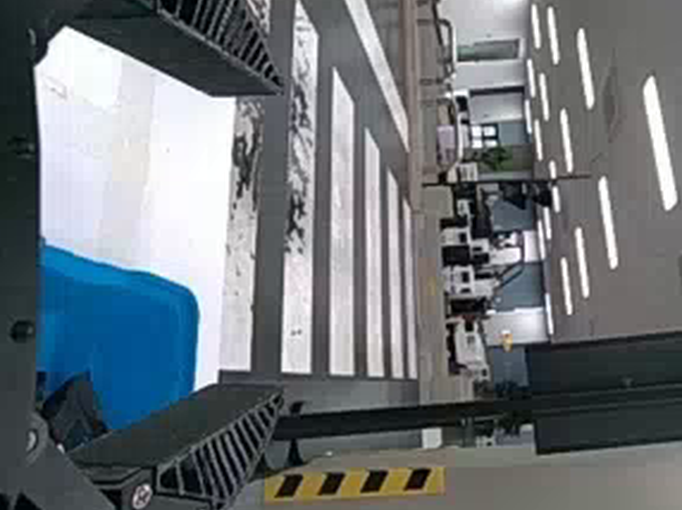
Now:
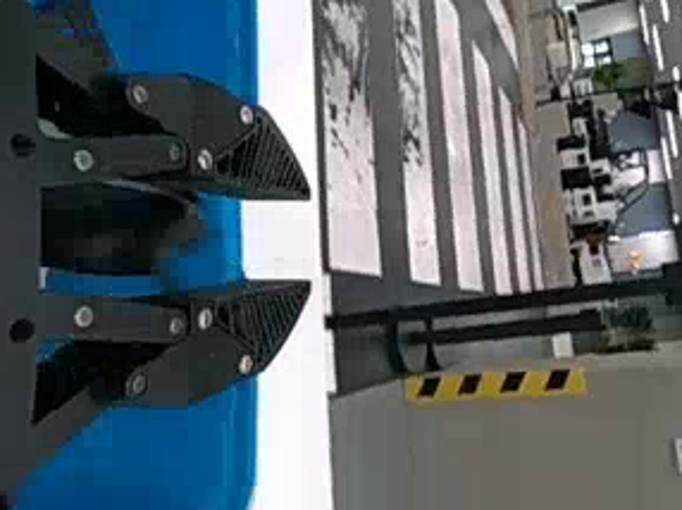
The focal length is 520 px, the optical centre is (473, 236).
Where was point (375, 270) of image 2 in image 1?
[244, 365]
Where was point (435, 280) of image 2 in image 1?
[305, 368]
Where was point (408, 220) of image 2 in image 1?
[284, 310]
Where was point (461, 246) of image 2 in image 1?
[336, 331]
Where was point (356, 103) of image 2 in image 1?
[243, 199]
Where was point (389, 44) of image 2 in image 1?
[283, 137]
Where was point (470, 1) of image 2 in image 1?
[366, 87]
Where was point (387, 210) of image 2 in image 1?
[264, 302]
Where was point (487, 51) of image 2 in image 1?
[379, 135]
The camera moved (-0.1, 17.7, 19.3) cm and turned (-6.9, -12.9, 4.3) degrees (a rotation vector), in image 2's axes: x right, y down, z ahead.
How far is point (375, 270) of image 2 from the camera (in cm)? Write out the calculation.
Match in image 1: (244, 365)
Lens distortion: small
Corrected for the turn = (244, 365) rotated by (6.9, 12.9, -4.3) degrees = (384, 305)
Disparity in y = 305 - 270 = 35 px
Pixels from centre = 305 - 236 = 69 px
Depth = (focal length × move down - pixels from centre × move ahead) / disparity = (520 × 17.7 - 69 × 19.3) / 35 = (9204 - 1331.7) / 35 = 7872.3 / 35 = 224.9 cm
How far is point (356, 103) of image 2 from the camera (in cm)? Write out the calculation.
Match in image 1: (243, 199)
Lens distortion: small
Corrected for the turn = (243, 199) rotated by (6.9, 12.9, -4.3) degrees = (366, 152)
Disparity in y = 152 - 103 = 49 px
Pixels from centre = 152 - 236 = -84 px
Depth = (focal length × move down - pixels from centre × move ahead) / disparity = (520 × 17.7 - (-84) × 19.3) / 49 = (9204 - (-1621.2)) / 49 = 10825.2 / 49 = 220.9 cm
